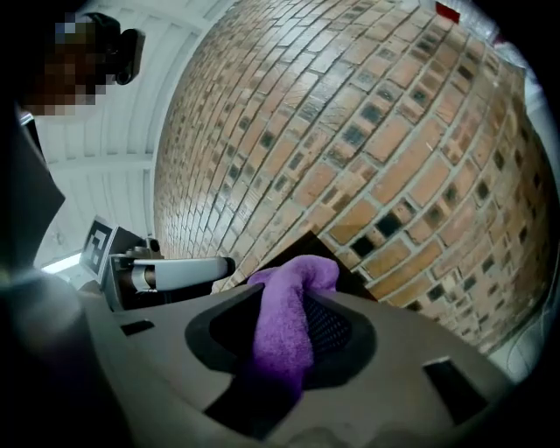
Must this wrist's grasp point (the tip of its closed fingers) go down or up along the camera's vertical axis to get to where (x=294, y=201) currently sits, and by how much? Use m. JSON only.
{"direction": "up", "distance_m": 0.101}

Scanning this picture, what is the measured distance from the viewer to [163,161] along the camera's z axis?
2.617 ft

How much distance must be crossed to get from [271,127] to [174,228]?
102.5 centimetres

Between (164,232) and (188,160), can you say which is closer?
(188,160)

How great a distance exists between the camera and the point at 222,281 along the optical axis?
62.0 centimetres

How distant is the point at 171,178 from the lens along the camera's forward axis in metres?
0.737

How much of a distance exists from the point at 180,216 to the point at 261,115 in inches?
30.68

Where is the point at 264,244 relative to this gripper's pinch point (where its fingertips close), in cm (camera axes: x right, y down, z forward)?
(-4.6, 2.4, 30.6)

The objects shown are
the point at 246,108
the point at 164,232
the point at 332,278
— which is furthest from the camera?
the point at 164,232

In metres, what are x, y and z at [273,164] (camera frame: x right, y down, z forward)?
(-0.021, -0.150, 0.339)

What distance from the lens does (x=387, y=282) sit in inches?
9.93

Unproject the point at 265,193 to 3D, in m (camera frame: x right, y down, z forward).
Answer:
(-0.045, -0.076, 0.371)

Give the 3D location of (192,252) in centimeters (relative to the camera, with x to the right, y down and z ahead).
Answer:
(-58.2, 21.0, 75.3)

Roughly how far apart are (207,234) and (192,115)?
62.7cm

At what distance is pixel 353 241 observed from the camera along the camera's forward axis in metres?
0.280

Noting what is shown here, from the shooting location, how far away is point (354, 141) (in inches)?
9.16

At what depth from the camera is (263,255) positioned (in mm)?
427

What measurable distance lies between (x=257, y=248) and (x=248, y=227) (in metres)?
0.078

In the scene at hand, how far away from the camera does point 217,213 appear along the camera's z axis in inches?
19.99

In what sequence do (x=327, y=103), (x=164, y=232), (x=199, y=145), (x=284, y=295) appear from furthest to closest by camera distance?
1. (x=164, y=232)
2. (x=199, y=145)
3. (x=327, y=103)
4. (x=284, y=295)

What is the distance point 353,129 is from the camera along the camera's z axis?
0.745 feet

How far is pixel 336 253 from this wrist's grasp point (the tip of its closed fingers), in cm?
24.7

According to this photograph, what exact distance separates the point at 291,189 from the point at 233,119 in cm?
33.4

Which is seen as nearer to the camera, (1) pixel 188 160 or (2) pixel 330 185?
(2) pixel 330 185

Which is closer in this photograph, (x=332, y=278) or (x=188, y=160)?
(x=332, y=278)

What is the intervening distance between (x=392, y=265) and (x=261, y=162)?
429mm

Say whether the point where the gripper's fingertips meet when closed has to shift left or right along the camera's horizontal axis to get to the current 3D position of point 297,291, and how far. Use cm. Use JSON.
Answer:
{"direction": "right", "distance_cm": 1.9}
